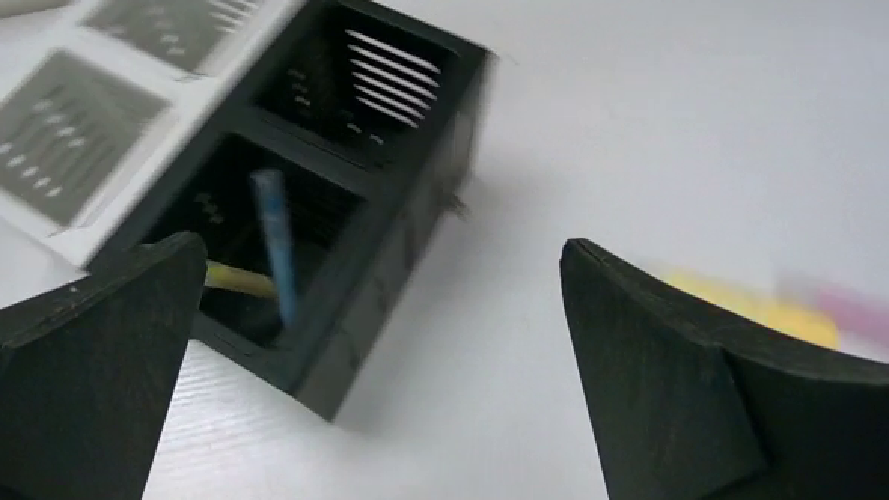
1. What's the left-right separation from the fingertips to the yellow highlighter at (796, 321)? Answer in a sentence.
The left/right displacement of the yellow highlighter at (796, 321) relative to the tool tip is 9.6 inches to the right.
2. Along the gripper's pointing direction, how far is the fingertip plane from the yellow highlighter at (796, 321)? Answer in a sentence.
The approach depth from the fingertips to the yellow highlighter at (796, 321) is about 3.0 inches.
